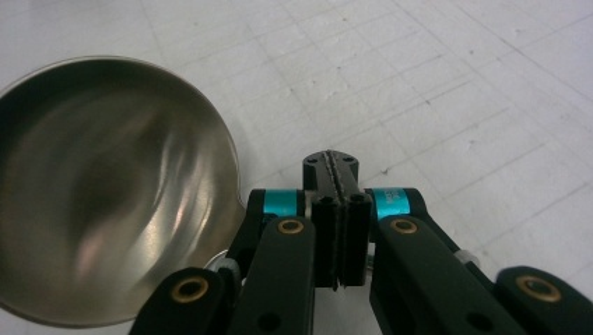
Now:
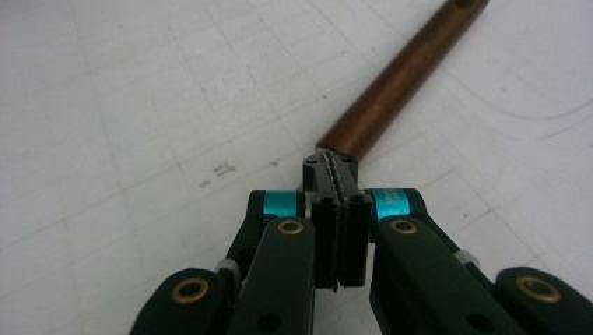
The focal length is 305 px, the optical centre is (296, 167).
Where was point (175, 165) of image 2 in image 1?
[275, 171]
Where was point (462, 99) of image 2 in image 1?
[581, 107]
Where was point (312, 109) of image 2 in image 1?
[416, 115]
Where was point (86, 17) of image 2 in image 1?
[158, 14]
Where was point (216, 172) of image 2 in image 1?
hidden
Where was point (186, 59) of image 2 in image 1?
[271, 59]
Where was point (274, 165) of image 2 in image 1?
[384, 174]
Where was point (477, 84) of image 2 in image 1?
out of view
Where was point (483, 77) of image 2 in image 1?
out of view
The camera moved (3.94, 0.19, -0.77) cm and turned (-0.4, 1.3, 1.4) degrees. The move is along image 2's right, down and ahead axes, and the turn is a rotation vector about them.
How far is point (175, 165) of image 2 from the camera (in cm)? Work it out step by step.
In image 1: (275, 171)
Lens distortion: small
Without the rotation = (275, 171) rotated by (0.4, -1.3, -1.4) degrees = (268, 169)
Disparity in x = 268 − 175 = 93 px
Pixels from centre = 268 − 296 = -28 px
Depth = (focal length × move right − pixels from centre × move ahead) ÷ disparity = (305 × 3.94 − (-28) × (-0.77)) ÷ 93 = (1201.7 − 21.56) ÷ 93 = 1180.14 ÷ 93 = 12.7 cm
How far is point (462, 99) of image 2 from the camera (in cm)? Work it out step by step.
In image 1: (581, 107)
Lens distortion: small
Without the rotation = (581, 107) rotated by (0.4, -1.3, -1.4) degrees = (567, 99)
Disparity in x = 567 − 462 = 105 px
Pixels from centre = 567 − 296 = 271 px
Depth = (focal length × move right − pixels from centre × move ahead) ÷ disparity = (305 × 3.94 − 271 × (-0.77)) ÷ 105 = (1201.7 − (-208.67)) ÷ 105 = 1410.37 ÷ 105 = 13.4 cm
